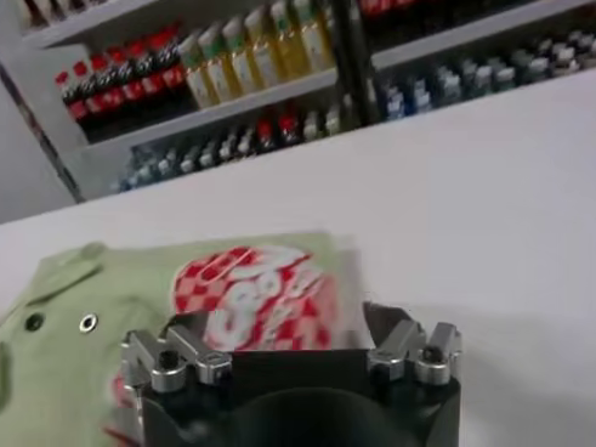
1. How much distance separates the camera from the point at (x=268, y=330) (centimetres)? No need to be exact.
Around 24 cm.
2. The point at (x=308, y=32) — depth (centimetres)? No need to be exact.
It's roughly 110 cm from the lens.
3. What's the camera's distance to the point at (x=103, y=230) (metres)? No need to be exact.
It's about 0.48 m away.
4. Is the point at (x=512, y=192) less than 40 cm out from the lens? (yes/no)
Yes
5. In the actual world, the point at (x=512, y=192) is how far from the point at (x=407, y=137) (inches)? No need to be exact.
About 6 in.
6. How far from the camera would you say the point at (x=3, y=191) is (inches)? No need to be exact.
Depth: 89 in.
